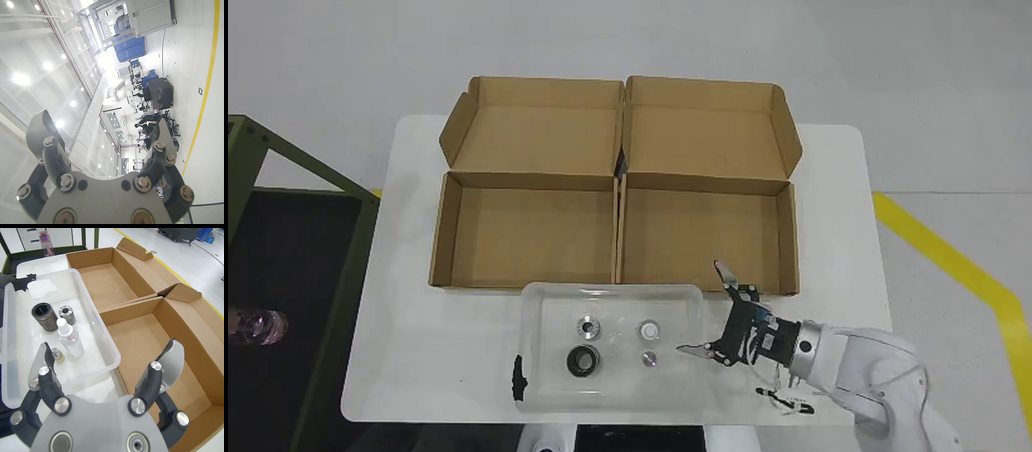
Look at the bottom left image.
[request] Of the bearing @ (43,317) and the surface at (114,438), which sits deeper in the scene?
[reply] the bearing @ (43,317)
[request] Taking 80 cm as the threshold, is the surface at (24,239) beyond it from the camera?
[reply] yep
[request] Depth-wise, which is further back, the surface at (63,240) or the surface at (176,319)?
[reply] the surface at (63,240)
